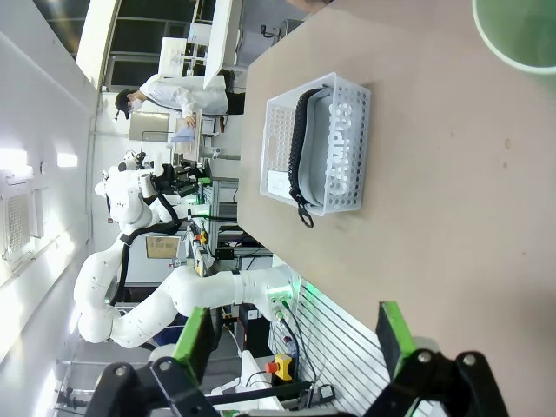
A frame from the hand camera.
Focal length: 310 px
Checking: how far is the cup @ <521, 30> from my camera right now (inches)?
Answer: 5.5 in
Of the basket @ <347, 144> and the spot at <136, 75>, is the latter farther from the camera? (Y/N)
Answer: Y
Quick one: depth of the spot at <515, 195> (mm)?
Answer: 247 mm
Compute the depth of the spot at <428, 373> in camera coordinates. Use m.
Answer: 0.083 m
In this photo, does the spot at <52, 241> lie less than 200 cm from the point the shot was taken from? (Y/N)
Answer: N
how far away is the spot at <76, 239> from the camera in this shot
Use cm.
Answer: 414.8 cm
